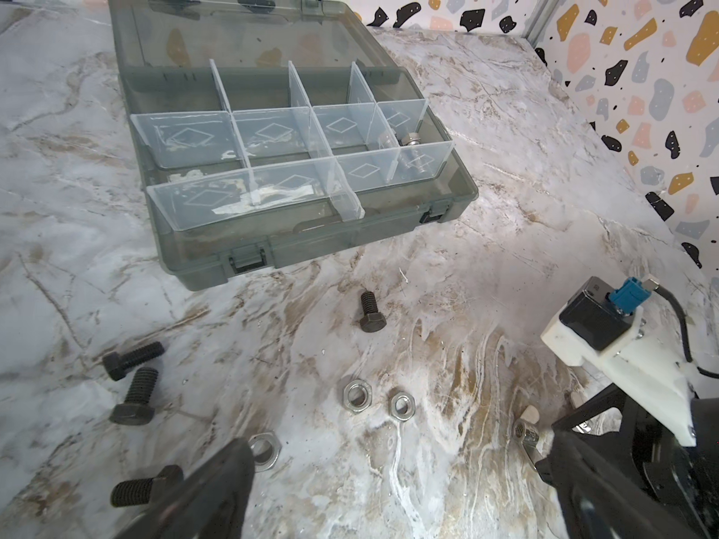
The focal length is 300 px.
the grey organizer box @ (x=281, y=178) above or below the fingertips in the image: Above
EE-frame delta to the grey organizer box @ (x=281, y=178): Left: 110 millimetres, up: 41 millimetres, forward: 221 millimetres
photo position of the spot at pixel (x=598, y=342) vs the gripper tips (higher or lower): Higher
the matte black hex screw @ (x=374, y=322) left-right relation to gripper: Left
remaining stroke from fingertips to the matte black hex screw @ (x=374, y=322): 163 millimetres
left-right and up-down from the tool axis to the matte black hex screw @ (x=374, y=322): Left: 26 millimetres, down: 66 millimetres
